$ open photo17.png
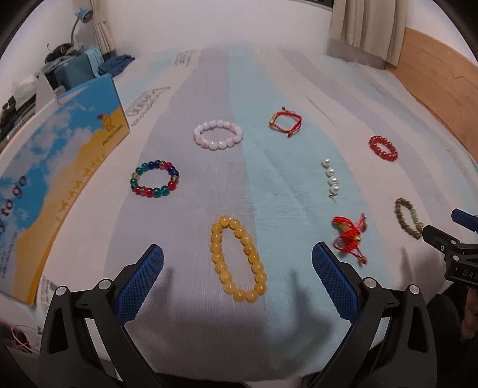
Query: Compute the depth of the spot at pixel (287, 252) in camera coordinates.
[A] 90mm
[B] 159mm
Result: [B] 159mm
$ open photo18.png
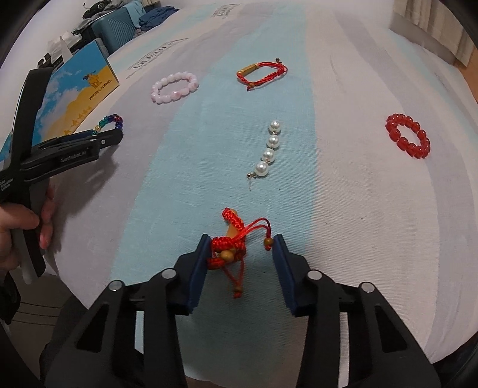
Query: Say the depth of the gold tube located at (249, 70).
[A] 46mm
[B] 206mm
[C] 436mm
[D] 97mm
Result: [B] 206mm
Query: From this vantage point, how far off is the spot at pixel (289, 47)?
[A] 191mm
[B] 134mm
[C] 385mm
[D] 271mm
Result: [D] 271mm
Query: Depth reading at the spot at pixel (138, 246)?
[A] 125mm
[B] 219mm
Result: [A] 125mm
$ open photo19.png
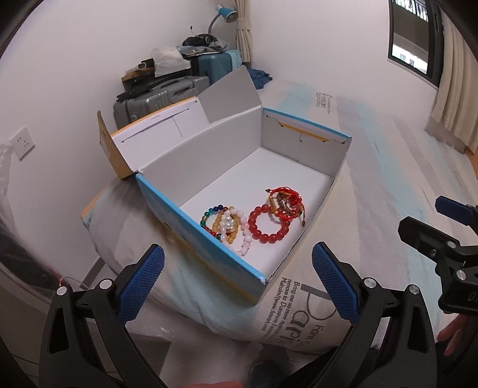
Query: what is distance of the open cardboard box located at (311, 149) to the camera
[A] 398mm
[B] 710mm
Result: [A] 398mm
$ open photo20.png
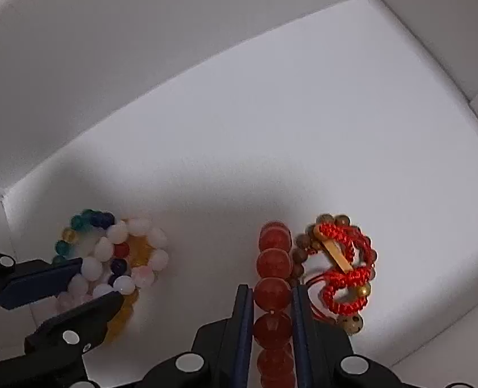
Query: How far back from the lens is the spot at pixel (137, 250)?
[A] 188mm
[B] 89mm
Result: [A] 188mm
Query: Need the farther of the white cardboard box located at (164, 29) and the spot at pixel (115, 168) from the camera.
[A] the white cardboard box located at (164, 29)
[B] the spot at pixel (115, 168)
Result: [B] the spot at pixel (115, 168)
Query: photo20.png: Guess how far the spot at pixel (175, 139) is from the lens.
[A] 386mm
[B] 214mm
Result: [B] 214mm
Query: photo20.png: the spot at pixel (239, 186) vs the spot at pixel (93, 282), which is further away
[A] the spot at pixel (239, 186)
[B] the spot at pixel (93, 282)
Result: [A] the spot at pixel (239, 186)
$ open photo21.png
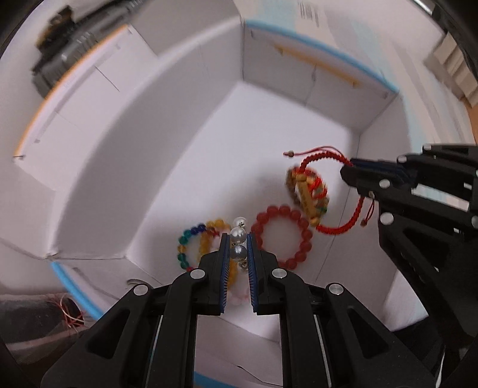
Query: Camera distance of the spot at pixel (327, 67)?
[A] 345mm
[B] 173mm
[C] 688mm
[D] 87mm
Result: [B] 173mm
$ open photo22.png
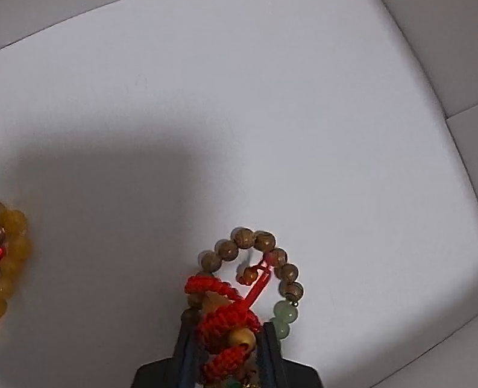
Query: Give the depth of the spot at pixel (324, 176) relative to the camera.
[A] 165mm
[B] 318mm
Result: [A] 165mm
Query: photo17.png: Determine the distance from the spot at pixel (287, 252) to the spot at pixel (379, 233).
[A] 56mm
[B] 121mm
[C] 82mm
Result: [B] 121mm
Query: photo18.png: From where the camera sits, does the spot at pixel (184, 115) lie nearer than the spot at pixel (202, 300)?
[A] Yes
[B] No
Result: [B] No
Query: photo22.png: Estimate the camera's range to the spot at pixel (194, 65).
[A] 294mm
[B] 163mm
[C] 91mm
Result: [B] 163mm
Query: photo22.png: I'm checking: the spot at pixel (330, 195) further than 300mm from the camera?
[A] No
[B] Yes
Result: [A] No
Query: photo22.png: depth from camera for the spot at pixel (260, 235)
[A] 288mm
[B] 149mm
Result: [B] 149mm
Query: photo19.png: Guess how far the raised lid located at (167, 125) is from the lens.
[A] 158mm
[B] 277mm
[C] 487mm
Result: [C] 487mm
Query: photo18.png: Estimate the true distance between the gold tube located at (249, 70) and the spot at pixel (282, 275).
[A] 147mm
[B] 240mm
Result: [B] 240mm
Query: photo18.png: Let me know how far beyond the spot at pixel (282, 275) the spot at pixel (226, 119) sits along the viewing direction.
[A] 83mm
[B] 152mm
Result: [A] 83mm
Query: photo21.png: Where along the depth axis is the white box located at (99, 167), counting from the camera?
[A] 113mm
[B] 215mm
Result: [A] 113mm
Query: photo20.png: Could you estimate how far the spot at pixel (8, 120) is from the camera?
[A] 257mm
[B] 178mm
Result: [B] 178mm
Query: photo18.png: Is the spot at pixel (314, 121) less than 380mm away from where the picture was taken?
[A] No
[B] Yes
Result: [B] Yes
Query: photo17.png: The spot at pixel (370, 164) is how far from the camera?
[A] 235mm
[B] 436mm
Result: [A] 235mm
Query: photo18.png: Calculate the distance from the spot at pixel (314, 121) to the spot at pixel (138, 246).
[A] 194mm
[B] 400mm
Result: [A] 194mm
